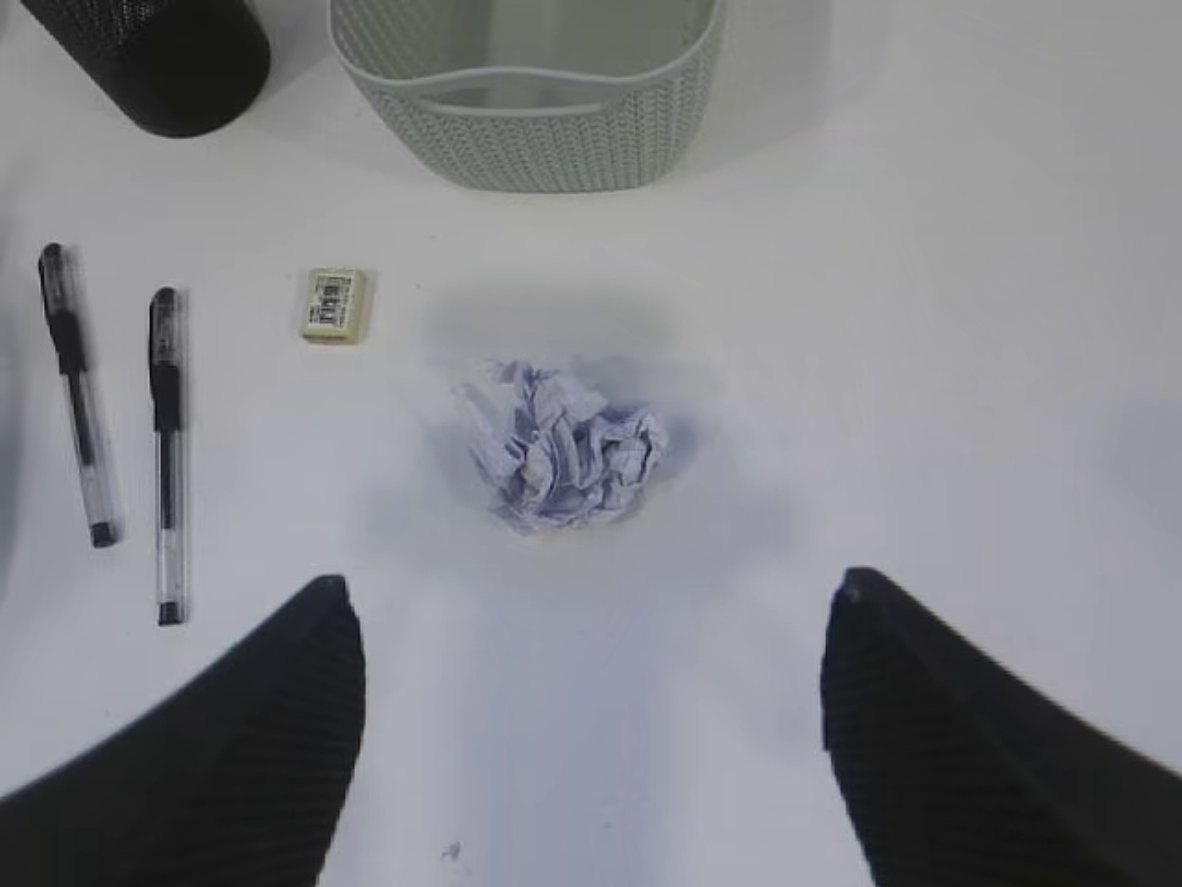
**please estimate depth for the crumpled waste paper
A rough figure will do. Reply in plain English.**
It's about 0.33 metres away.

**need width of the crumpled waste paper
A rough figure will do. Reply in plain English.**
0.07 metres

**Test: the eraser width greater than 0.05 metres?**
no

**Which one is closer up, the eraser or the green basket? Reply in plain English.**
The green basket is closest.

